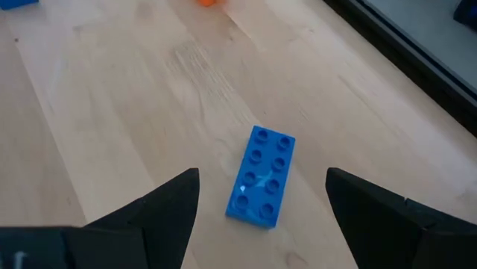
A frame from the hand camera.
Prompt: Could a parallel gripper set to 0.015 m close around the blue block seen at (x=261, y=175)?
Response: nope

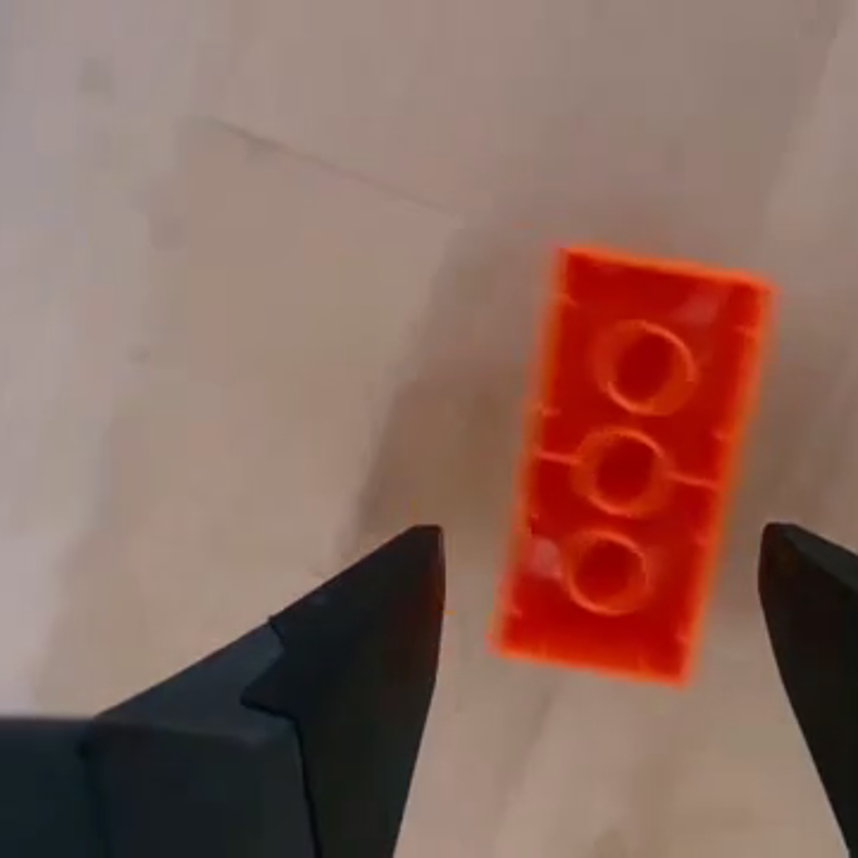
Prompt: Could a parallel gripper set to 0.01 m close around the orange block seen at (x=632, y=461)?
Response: nope

